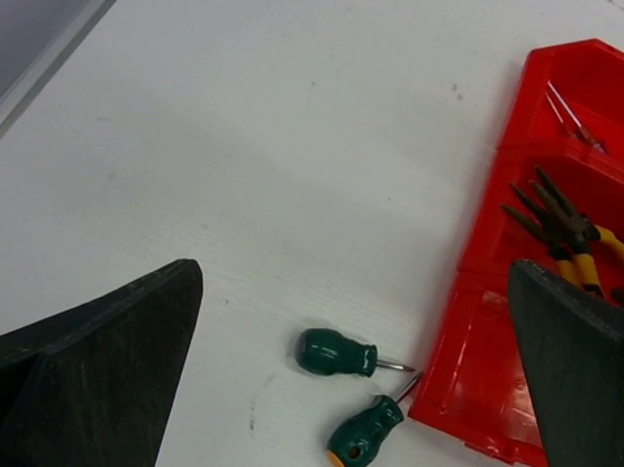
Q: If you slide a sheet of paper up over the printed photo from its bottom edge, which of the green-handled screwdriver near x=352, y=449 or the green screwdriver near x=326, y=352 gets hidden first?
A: The green-handled screwdriver
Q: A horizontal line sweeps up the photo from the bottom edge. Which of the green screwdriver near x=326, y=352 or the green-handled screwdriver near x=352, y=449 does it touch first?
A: The green-handled screwdriver
